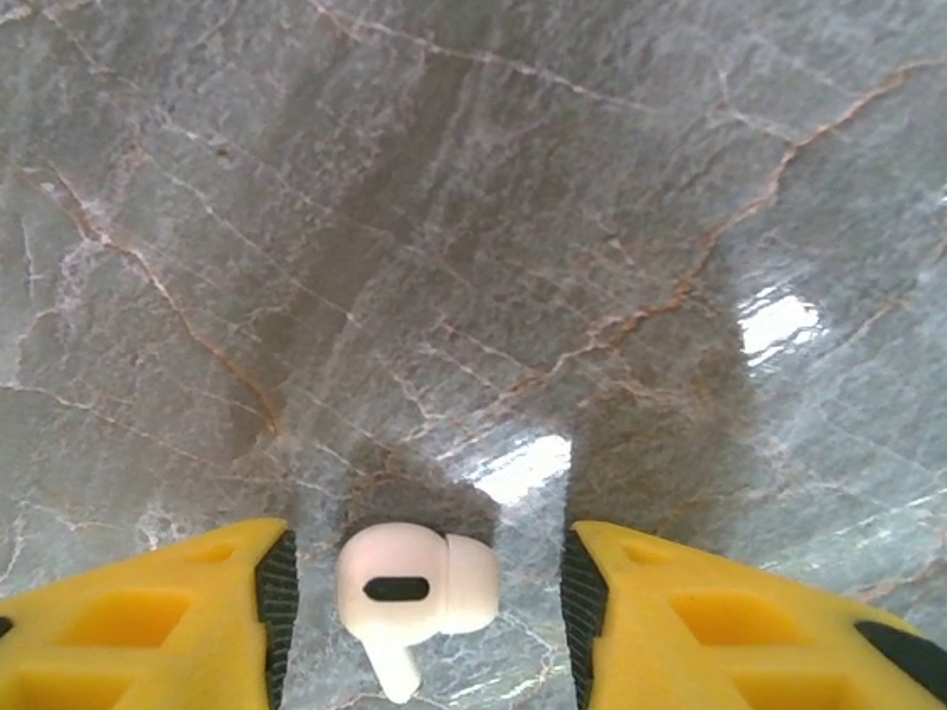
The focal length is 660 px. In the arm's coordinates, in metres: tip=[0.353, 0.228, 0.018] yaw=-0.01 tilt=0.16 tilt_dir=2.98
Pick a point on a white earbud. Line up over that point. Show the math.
White earbud: at (409, 581)
Where the gripper would land: (429, 548)
Offset right in the picture: about -0.001 m
Offset up in the picture: about 0.005 m (as if seen from straight overhead; perspective puts the point's pixel below the landing spot)
Picture right, in the arm's axes = (cos(yaw), sin(yaw)) = (cos(-0.01), sin(-0.01)) = (1.000, -0.010)
Picture up, in the arm's axes = (-sin(yaw), cos(yaw)) = (0.010, 1.000)
Move = offset right * picture right + offset up * picture up = -0.001 * (1.000, -0.010) + 0.005 * (0.010, 1.000) = (-0.001, 0.005) m
Target = tip + move = (0.353, 0.228) + (-0.001, 0.005) = (0.352, 0.233) m
Length of the move = sqrt((-0.001)^2 + 0.005^2) = 0.005 m
Already lined up (within 0.02 m)? 0.005 < 0.02, so yes
